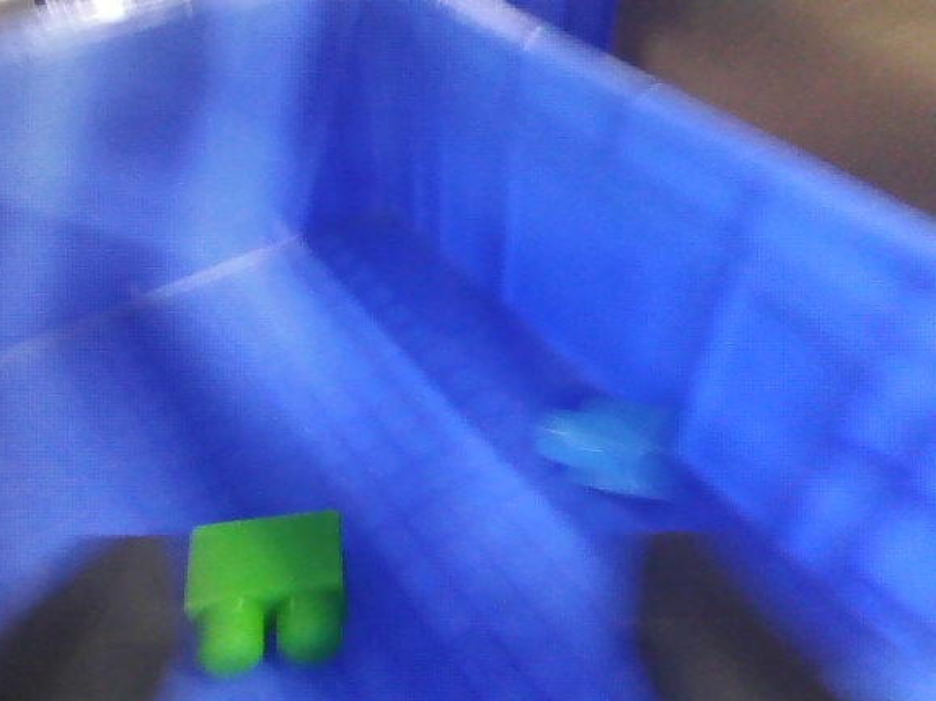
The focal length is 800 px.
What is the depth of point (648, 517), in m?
0.378
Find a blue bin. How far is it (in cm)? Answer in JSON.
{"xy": [238, 260], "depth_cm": 52.9}
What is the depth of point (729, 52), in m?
0.528
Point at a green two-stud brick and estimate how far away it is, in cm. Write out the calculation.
Location: (263, 574)
Endpoints: (187, 603), (342, 586)
Apparent size = √((342 − 187)² + (603 − 586)²) = 156 px
Actual size ≈ 6.4 cm
Depth = focal length × actual size ÷ apparent size = 800 × 6.4 ÷ 156 = 32.8 cm
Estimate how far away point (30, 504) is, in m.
0.402
